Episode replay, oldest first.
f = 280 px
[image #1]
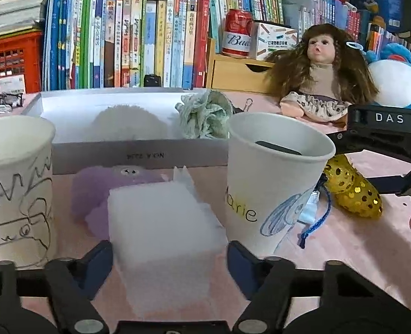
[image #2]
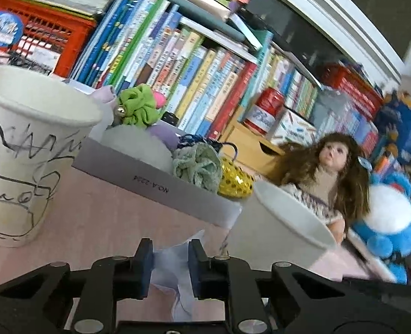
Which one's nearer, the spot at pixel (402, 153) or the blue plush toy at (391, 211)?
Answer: The blue plush toy at (391, 211)
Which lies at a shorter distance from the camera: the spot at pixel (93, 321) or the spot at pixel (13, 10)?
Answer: The spot at pixel (93, 321)
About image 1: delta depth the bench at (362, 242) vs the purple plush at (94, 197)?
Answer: 3.6 centimeters
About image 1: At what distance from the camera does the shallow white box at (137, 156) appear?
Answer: 27.4 centimeters
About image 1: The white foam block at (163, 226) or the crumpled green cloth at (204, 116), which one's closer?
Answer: The white foam block
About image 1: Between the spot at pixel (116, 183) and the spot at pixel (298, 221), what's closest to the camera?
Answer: The spot at pixel (116, 183)
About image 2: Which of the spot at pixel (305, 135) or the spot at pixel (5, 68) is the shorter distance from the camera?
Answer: The spot at pixel (5, 68)
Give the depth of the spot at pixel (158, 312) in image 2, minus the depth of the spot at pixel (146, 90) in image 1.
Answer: -31.4 centimeters
